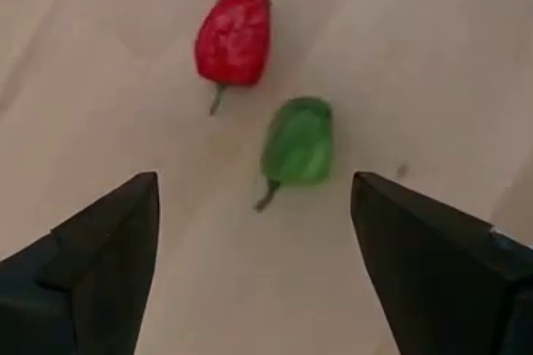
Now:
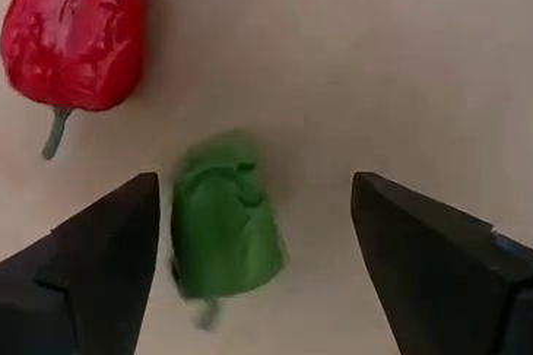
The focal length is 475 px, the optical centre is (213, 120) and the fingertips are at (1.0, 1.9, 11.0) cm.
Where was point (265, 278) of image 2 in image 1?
[313, 181]
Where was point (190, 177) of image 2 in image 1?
[293, 111]
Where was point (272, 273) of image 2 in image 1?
[319, 180]
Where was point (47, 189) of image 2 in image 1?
[202, 136]
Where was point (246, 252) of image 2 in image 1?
[311, 159]
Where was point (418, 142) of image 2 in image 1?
[422, 112]
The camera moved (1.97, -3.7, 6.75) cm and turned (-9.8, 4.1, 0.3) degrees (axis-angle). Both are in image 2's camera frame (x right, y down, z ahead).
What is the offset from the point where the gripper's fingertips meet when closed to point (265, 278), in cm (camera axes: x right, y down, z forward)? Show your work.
Same point in image 1: (313, 181)
Lens distortion: small
Corrected for the turn = (313, 181) rotated by (9.8, -4.1, -0.3) degrees = (277, 99)
Parallax in y = 99 - 278 = -179 px
Pixels from centre = 99 - 120 = -21 px
Depth = (focal length * move down - pixels from centre * move ahead) / parallax = (475 * (-3.7) - (-21) * 6.75) / (-179) = (-1757.5 - (-141.75)) / (-179) = -1615.75 / (-179) = 9.0 cm
Right of the camera = (x - centre x) * depth / focal length = (265 - 213) * 9.0 / 475 = 1.0 cm
Down from the camera = (y - centre y) * depth / focal length = (278 - 120) * 9.0 / 475 = 3.0 cm
Offset = (right, down, depth) - fingertips = (1.0, 3.0, 9.0) - (1.0, 1.9, 11.0) = (0.0, 1.1, -2.0) cm
If I closed now, would that point be between the fingertips? yes
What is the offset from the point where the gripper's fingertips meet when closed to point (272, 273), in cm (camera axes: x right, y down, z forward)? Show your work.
Same point in image 1: (319, 180)
Lens distortion: small
Corrected for the turn = (319, 180) rotated by (9.8, -4.1, -0.3) degrees = (283, 98)
Parallax in y = 98 - 273 = -175 px
Pixels from centre = 98 - 120 = -22 px
Depth = (focal length * move down - pixels from centre * move ahead) / parallax = (475 * (-3.7) - (-22) * 6.75) / (-175) = (-1757.5 - (-148.5)) / (-175) = -1609 / (-175) = 9.2 cm
Right of the camera = (x - centre x) * depth / focal length = (272 - 213) * 9.2 / 475 = 1.1 cm
Down from the camera = (y - centre y) * depth / focal length = (273 - 120) * 9.2 / 475 = 3.0 cm
Offset = (right, down, depth) - fingertips = (1.1, 3.0, 9.2) - (1.0, 1.9, 11.0) = (0.1, 1.1, -1.8) cm
If I closed now, would that point be between the fingertips? yes
